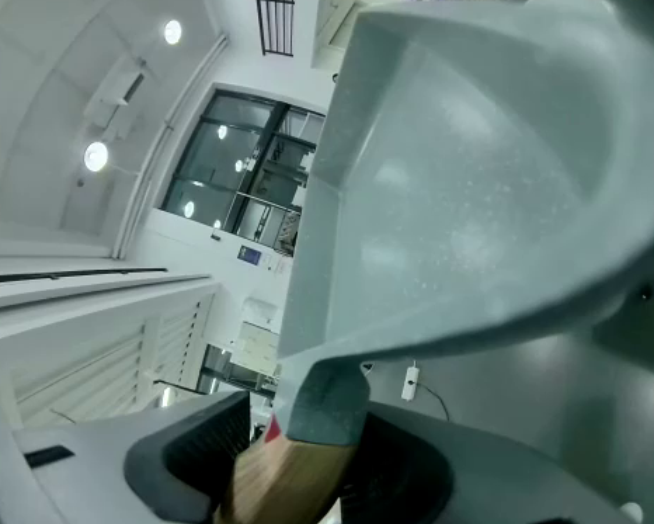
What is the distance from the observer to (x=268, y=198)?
14.274ft

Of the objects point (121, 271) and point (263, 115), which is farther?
point (263, 115)

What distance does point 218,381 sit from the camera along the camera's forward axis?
12.825 ft

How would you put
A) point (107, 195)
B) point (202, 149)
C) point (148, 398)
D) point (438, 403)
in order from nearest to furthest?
point (438, 403) < point (148, 398) < point (107, 195) < point (202, 149)

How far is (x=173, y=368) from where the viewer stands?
3.135 metres

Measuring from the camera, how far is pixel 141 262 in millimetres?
3546

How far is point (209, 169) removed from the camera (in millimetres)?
4124

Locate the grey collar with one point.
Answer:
[322,406]

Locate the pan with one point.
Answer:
[477,187]

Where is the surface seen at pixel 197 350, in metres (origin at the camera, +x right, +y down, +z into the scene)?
(-2.716, 1.840, 3.678)

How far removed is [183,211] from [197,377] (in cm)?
372.0

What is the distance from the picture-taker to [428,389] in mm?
1237

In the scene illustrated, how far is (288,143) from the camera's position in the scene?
14.550 ft

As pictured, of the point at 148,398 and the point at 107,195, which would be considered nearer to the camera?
the point at 148,398

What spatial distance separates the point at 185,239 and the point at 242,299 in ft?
5.770

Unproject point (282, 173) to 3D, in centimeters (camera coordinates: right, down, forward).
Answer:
(-90.7, -193.2, 441.3)

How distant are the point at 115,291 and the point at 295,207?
3.579 metres

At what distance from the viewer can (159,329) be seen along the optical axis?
2.160 m

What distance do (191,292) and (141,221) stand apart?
2489 mm
